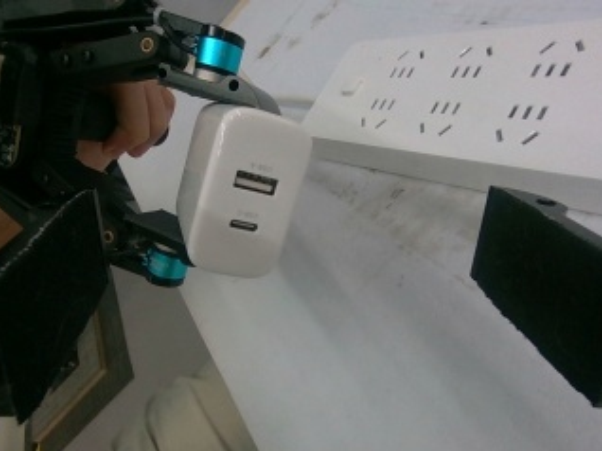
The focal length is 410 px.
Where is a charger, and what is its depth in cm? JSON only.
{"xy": [239, 190], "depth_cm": 11.5}
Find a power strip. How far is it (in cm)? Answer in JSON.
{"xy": [498, 105], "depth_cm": 20.6}
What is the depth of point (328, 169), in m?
0.304
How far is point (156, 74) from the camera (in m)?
0.147
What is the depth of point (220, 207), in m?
0.115
